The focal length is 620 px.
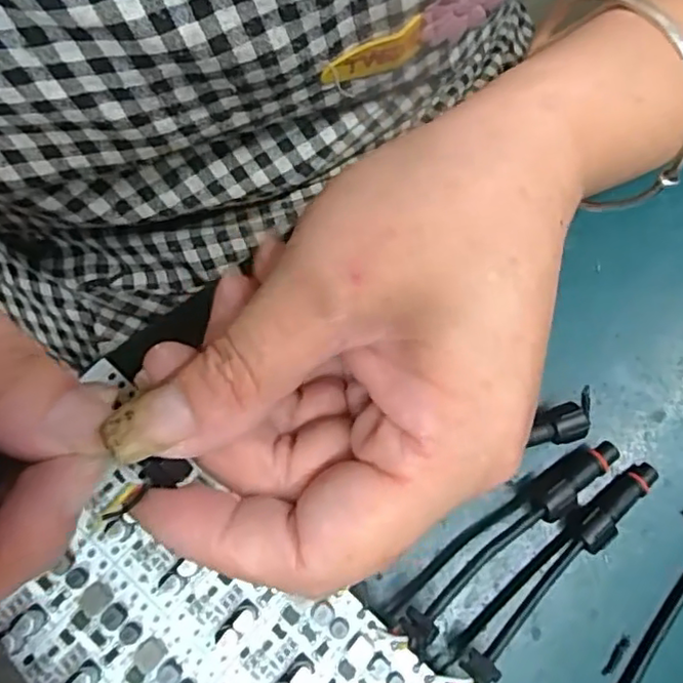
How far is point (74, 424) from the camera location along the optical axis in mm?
139

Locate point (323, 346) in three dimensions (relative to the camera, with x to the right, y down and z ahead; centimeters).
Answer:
(-0.3, 0.1, 13.4)

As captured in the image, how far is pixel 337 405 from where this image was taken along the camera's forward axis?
16.1 centimetres

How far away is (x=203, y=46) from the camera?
15.7 cm

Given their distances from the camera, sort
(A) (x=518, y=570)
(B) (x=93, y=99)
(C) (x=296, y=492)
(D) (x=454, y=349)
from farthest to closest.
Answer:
(A) (x=518, y=570) > (B) (x=93, y=99) > (C) (x=296, y=492) > (D) (x=454, y=349)

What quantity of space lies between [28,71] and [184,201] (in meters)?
0.074

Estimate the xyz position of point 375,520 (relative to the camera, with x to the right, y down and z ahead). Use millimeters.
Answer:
(7, 35, 125)

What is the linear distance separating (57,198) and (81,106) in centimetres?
4.9

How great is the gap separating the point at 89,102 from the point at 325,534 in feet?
0.415

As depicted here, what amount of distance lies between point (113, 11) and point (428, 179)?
83 mm

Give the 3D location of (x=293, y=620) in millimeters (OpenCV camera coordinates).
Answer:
(-13, 86, 205)

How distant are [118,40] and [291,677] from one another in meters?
0.185

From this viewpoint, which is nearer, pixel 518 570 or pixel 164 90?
pixel 164 90

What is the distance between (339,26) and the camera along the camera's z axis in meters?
0.170

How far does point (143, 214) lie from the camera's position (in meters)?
0.228

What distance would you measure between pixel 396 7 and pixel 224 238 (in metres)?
0.125

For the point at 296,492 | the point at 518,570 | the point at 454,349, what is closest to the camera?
the point at 454,349

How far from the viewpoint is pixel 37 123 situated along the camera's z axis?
17.7 centimetres

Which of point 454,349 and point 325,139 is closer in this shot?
point 454,349

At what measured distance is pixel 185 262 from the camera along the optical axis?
272mm

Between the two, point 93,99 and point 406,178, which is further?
point 93,99

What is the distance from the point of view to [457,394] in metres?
0.121

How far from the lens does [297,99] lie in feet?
0.637
